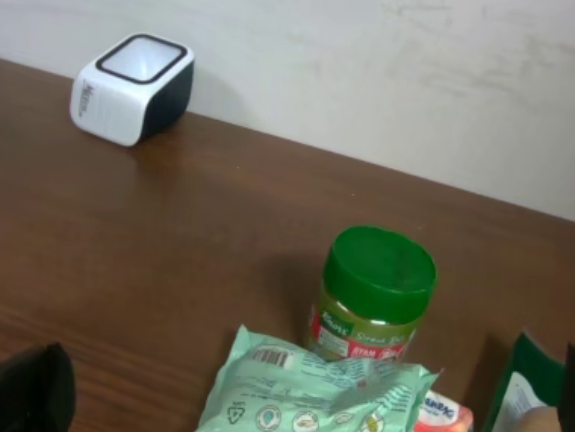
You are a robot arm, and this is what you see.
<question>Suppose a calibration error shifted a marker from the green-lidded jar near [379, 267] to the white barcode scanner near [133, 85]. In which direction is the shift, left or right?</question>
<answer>Left</answer>
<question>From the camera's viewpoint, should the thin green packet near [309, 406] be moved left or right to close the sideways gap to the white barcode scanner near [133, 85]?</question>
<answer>Left</answer>
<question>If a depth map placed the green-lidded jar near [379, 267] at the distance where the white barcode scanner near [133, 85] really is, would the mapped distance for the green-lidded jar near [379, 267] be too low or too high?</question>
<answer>Too high</answer>
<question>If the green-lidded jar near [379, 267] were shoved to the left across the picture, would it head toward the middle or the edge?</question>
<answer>The middle</answer>
